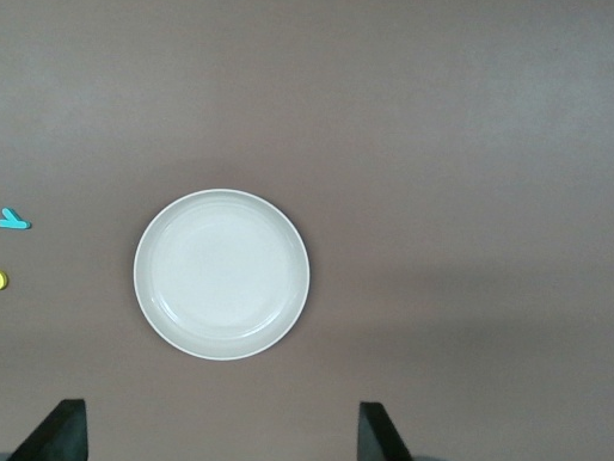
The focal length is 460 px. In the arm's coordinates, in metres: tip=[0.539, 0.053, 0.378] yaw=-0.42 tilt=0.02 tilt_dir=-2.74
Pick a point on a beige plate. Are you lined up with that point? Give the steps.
Beige plate: at (221, 274)
Where the gripper would land: (250, 252)
Error right in the picture ≈ -0.034 m
Error up in the picture ≈ -0.025 m
Picture right, in the arm's axes = (cos(yaw), sin(yaw)) = (cos(-0.42), sin(-0.42)) = (0.913, -0.408)
Picture up, in the arm's axes = (-sin(yaw), cos(yaw)) = (0.408, 0.913)
Move = error right × picture right + error up × picture up = -0.034 × (0.913, -0.408) + (-0.025) × (0.408, 0.913) = (-0.041, -0.009) m
Target = tip + move = (0.539, 0.053) + (-0.041, -0.009) = (0.498, 0.044) m
Distance to move = √((-0.041)² + (-0.009)²) = 0.042 m
Lined up (within 0.02 m)? 0.042 ≥ 0.02, so no
